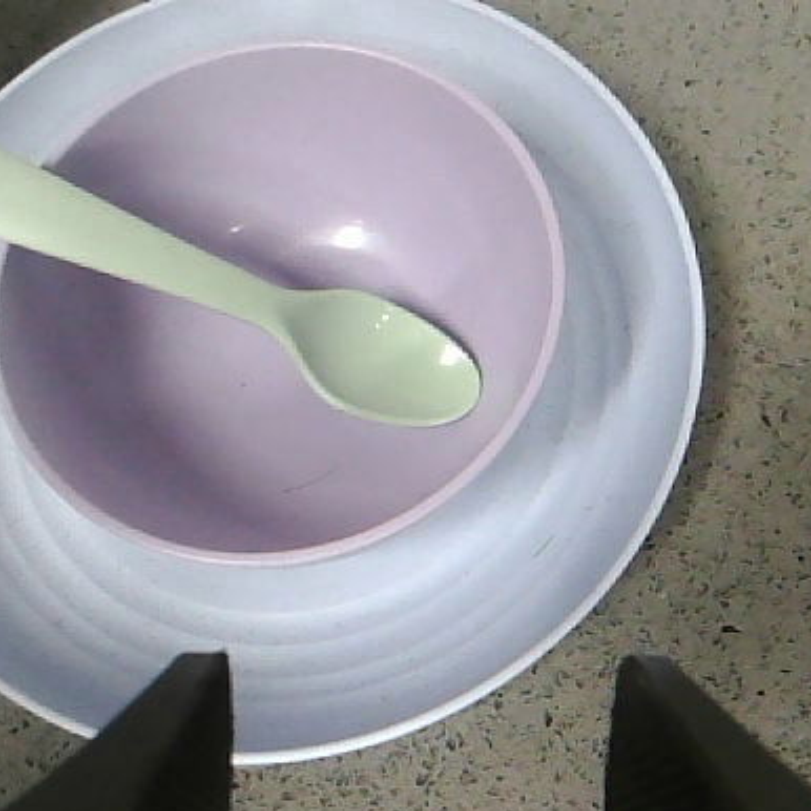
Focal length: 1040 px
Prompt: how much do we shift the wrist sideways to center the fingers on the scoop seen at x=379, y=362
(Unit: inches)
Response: Left by 0.5 in

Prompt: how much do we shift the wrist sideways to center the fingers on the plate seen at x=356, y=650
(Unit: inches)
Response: Left by 0.7 in

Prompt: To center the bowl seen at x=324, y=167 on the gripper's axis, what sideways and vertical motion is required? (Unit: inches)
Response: Left by 1.1 in, up by 1.8 in

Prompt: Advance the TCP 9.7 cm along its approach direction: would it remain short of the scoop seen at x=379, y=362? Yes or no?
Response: Yes

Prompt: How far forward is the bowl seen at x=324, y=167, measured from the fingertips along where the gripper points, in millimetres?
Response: 196 mm

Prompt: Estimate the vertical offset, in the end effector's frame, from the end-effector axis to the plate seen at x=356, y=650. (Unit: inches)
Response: Down by 2.2 in

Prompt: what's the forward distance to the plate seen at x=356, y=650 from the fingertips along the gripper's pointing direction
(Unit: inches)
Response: 4.4 in

